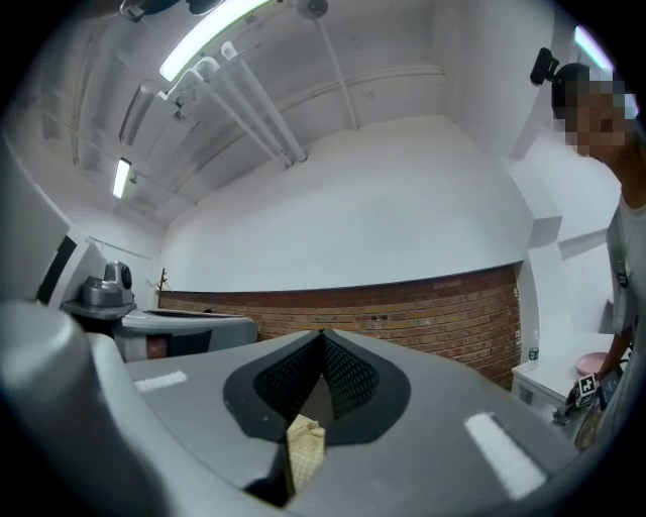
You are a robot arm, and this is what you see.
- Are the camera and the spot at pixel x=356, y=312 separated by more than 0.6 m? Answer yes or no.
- yes
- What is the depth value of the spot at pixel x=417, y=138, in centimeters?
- 112 cm
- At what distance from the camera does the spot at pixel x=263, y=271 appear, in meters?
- 1.28 m
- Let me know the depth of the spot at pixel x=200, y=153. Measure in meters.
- 1.58 m
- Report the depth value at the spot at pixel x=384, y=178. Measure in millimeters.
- 1122 mm
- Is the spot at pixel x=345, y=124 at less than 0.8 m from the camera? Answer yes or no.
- no
